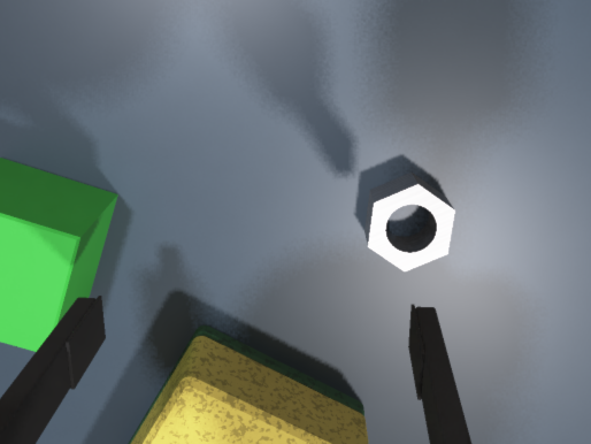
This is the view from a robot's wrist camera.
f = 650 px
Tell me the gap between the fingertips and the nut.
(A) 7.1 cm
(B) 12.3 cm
(A)
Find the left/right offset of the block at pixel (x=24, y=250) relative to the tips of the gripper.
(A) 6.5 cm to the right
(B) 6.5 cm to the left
(B)
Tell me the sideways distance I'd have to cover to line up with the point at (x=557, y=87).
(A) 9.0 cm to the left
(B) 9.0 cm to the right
(B)
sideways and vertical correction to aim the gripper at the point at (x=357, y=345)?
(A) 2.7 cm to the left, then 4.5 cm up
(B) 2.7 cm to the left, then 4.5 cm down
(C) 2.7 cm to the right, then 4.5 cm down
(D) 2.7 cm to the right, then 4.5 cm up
(C)
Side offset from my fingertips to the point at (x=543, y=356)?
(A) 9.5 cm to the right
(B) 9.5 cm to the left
(A)
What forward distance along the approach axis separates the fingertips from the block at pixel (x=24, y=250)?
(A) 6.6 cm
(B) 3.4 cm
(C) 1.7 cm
(C)
